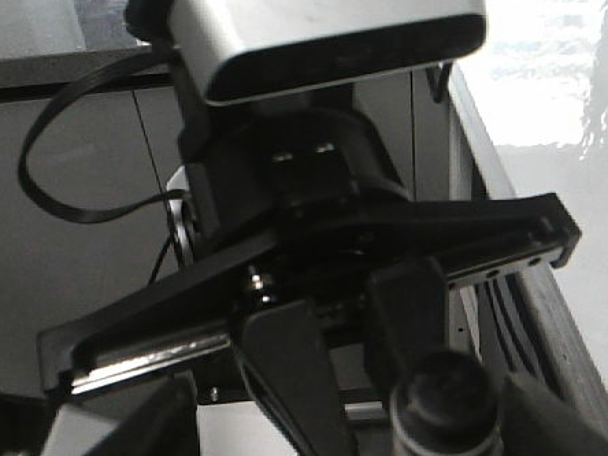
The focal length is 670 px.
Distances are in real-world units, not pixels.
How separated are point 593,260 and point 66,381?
29.6cm

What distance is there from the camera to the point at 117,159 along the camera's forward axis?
986mm

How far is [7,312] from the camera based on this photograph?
1.108 m

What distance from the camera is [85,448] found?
16.9cm

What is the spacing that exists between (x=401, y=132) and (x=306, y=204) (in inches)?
34.22

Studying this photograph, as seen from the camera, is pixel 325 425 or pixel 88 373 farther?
pixel 88 373

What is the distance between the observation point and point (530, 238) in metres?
0.209

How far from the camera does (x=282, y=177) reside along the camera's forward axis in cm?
19.1

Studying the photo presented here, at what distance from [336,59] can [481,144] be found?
43.3 cm

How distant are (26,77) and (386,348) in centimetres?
87.4

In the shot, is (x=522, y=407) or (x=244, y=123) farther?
(x=244, y=123)

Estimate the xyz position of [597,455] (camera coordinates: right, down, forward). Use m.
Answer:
(0.036, 0.028, 0.080)

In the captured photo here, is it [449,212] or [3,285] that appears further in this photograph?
[3,285]

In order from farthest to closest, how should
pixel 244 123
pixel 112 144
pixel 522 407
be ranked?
pixel 112 144 > pixel 244 123 > pixel 522 407

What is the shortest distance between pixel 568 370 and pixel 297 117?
217 mm

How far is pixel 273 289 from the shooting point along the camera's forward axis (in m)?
0.179

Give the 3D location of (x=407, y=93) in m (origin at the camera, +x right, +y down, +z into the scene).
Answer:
(0.154, -0.200, 0.996)

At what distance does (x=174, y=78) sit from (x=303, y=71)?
7.5 centimetres

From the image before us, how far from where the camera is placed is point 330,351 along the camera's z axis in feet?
0.586

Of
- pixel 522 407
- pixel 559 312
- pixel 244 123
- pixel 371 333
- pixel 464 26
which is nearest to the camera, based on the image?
pixel 522 407

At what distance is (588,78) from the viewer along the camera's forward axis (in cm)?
49.3

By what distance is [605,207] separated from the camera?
0.390m

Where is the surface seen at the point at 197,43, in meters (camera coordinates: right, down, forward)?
(-0.023, -0.041, 0.152)
